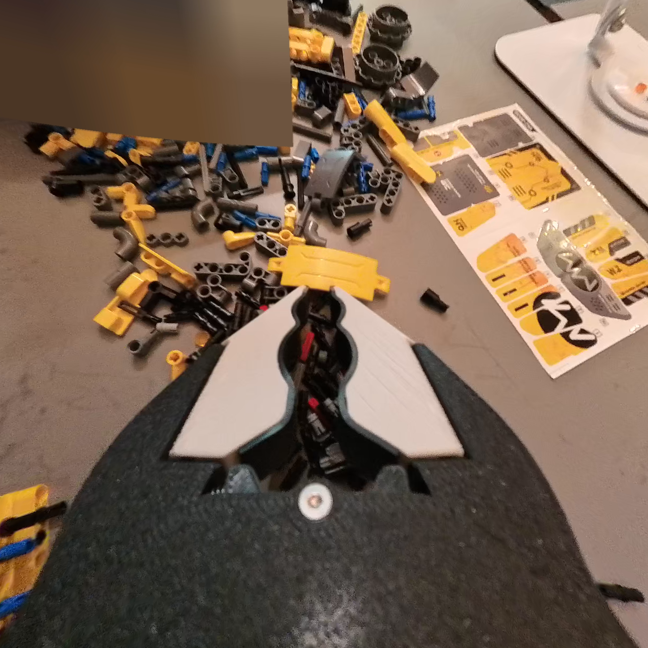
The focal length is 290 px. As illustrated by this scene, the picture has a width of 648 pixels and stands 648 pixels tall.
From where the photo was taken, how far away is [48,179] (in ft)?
0.565

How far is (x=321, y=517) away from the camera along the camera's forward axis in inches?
2.05

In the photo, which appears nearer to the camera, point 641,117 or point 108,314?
point 108,314

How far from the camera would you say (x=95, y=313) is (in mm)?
155

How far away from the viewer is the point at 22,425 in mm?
135

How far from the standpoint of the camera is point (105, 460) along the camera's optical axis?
6.3 cm

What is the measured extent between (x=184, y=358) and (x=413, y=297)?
0.131 metres

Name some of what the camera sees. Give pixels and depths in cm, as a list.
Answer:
- yellow assembly (6, 545): 10.9 cm
- yellow curved panel (327, 267): 15.8 cm
- sticker sheet (521, 234): 19.7 cm

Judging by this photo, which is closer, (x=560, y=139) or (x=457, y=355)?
(x=457, y=355)

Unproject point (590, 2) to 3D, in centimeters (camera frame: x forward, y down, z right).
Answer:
(30.7, -34.7, 28.8)

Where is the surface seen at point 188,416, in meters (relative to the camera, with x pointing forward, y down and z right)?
(0.072, 0.023, -0.033)

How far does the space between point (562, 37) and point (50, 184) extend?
0.447 meters

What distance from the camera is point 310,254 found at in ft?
0.526

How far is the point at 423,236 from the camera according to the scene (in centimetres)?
19.0

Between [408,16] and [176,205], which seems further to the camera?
[408,16]

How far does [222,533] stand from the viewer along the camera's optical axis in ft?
0.160

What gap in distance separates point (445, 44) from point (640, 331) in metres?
0.285

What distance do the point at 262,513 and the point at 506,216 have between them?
23.0 centimetres
